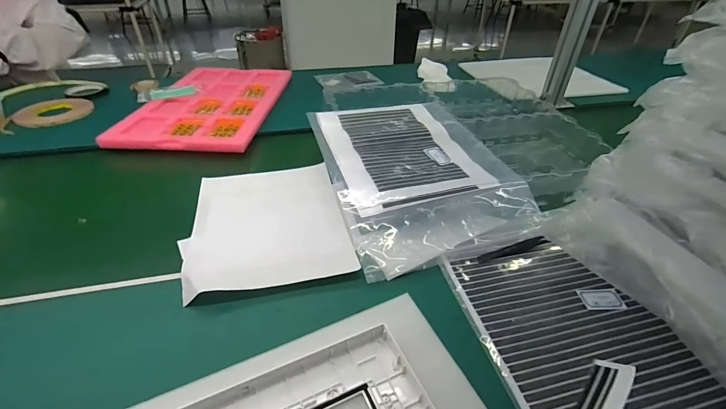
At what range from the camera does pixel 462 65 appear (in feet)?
4.09

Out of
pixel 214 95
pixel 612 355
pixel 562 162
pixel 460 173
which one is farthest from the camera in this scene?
pixel 214 95

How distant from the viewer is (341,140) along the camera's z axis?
0.64 m

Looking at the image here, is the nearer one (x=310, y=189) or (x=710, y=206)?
(x=710, y=206)

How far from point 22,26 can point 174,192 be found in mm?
783

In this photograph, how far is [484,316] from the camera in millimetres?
427

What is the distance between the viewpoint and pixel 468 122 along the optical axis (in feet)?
2.42

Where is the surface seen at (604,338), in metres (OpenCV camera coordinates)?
(0.276, 0.154, 0.409)

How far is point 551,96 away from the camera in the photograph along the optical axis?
3.132 feet

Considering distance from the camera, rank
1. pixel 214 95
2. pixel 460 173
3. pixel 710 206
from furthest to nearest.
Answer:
pixel 214 95 > pixel 460 173 > pixel 710 206

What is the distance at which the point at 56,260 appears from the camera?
0.82m

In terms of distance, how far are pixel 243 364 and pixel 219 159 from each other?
1.715ft

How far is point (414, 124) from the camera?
27.65 inches

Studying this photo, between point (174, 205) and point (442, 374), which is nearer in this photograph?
point (442, 374)

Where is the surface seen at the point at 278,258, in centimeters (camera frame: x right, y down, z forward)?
(-11.7, 7.5, 49.7)

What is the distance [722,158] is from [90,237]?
1075mm

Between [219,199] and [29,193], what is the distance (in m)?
0.53

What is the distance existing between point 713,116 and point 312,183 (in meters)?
0.51

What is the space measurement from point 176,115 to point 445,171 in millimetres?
630

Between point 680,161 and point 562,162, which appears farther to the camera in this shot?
point 562,162

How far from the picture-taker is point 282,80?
3.377 feet

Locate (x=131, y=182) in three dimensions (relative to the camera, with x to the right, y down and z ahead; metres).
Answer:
(-0.520, -0.048, 0.805)

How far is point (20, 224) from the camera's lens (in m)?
0.80
